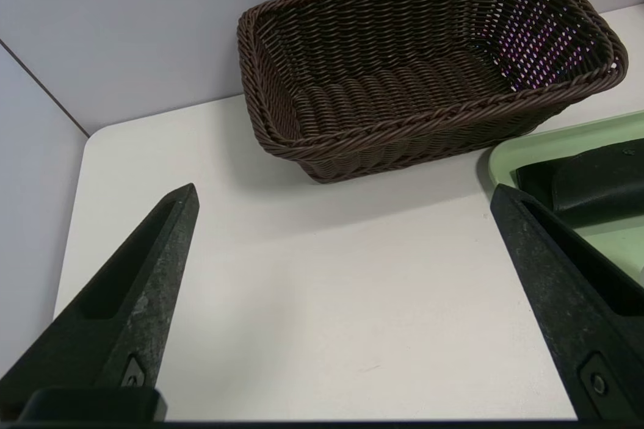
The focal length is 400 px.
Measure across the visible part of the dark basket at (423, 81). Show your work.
Real size: about 30.0 cm
Opposite edges: (245, 101), (609, 26)
Size in pixels = sqrt((609 - 245)^2 + (101 - 26)^2) = 372 px
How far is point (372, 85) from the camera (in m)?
0.445
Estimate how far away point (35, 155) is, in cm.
40.1
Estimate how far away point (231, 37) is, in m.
0.424
